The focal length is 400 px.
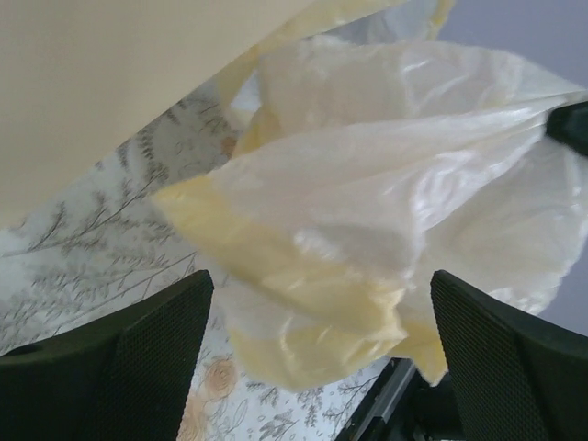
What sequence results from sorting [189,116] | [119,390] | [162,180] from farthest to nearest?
[189,116], [162,180], [119,390]

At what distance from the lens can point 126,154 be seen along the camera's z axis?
0.960 feet

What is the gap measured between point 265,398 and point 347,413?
0.105 metres

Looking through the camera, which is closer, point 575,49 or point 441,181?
point 441,181

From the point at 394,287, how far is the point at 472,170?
0.059 m

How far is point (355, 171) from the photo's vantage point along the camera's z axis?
15.4 cm

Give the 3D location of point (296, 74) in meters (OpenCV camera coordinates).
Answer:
(0.002, -0.076, 0.208)

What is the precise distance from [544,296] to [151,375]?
171mm

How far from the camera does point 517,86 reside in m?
0.175

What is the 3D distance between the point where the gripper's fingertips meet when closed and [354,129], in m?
0.060

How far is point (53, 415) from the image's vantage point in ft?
0.219

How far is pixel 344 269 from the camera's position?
0.153m

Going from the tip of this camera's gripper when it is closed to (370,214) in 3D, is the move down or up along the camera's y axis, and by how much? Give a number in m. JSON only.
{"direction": "up", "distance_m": 0.023}

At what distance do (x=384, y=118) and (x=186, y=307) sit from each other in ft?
0.395

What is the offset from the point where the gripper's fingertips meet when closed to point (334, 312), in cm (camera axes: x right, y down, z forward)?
(0.5, 1.5, 0.3)

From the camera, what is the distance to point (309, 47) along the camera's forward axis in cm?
21.0

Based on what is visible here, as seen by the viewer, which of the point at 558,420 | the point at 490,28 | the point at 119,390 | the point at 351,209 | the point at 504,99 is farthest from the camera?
the point at 490,28

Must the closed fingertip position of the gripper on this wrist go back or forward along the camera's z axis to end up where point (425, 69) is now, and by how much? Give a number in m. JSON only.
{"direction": "forward", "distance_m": 0.032}

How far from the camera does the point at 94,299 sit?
248mm

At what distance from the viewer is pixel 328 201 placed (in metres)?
0.150

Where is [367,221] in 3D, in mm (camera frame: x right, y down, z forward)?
(27, 1, 145)

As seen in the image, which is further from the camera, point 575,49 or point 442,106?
point 575,49

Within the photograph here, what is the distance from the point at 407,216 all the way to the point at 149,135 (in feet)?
0.767

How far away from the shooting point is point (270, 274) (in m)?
0.153

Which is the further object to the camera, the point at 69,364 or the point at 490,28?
the point at 490,28

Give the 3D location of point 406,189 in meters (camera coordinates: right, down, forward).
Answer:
(0.043, -0.012, 0.147)

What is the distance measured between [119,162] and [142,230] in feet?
0.166
